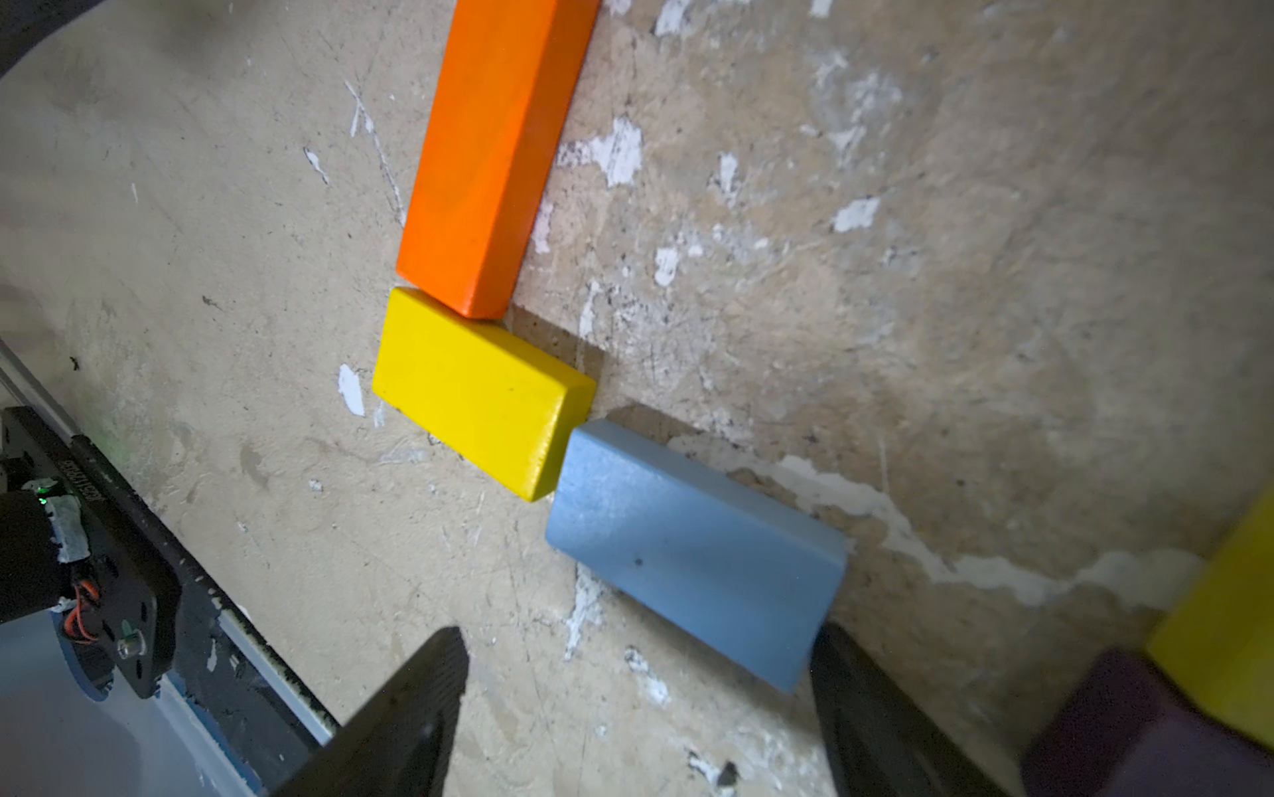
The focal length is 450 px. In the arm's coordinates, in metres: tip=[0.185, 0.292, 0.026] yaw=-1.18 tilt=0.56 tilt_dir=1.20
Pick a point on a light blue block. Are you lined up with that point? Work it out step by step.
Light blue block: at (695, 552)
Spot straight below the gripper: (668, 606)
Error right in the image ≈ 0.011 m
Error up in the image ≈ 0.021 m
Image right, in the arm's axes = (cos(yaw), sin(yaw)) = (cos(-1.18), sin(-1.18)) = (0.381, -0.925)
Image up, in the arm's axes = (-sin(yaw), cos(yaw)) = (0.925, 0.381)
Move = error right × image right + error up × image up = 0.011 × (0.381, -0.925) + 0.021 × (0.925, 0.381) = (0.024, -0.002) m
Target = tip + move = (0.185, 0.292) + (0.024, -0.002) = (0.209, 0.290) m
Length of the move = √(0.024² + (-0.002)²) = 0.024 m
Lined up (within 0.02 m)? 0.024 ≥ 0.02, so no
